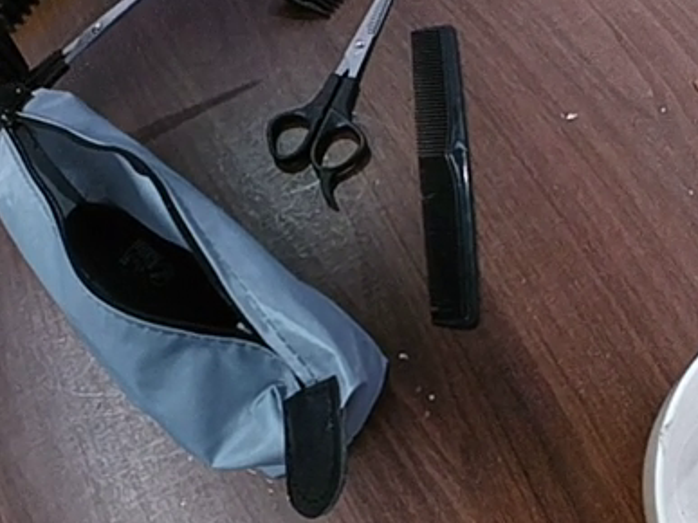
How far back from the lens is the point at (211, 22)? Around 35.6 cm.
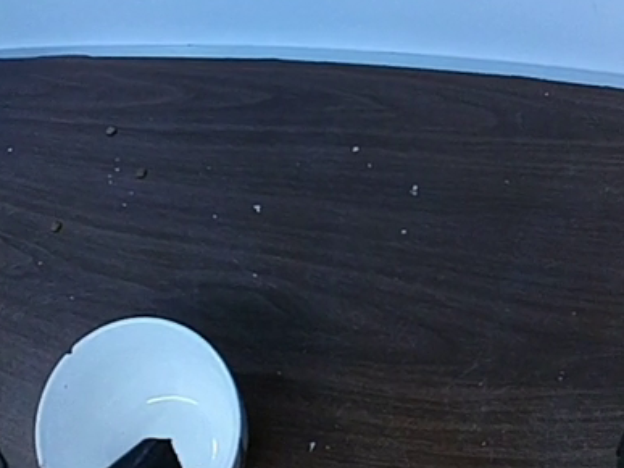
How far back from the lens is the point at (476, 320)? Around 32.0 cm.
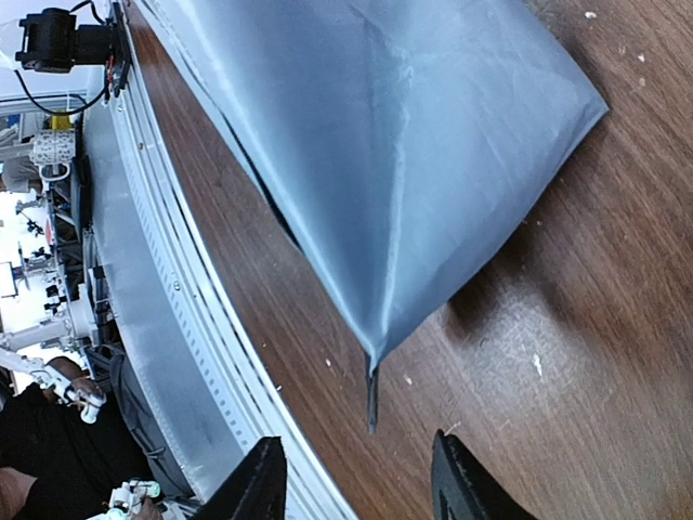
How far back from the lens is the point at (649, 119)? Around 8.1 cm.
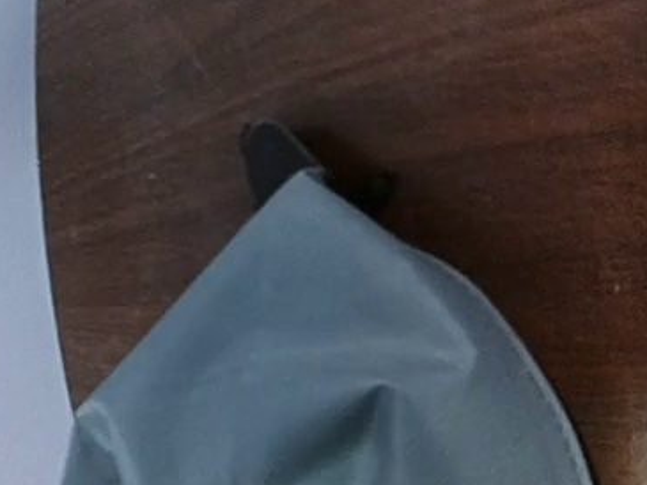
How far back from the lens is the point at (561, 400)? Around 13.5 cm.
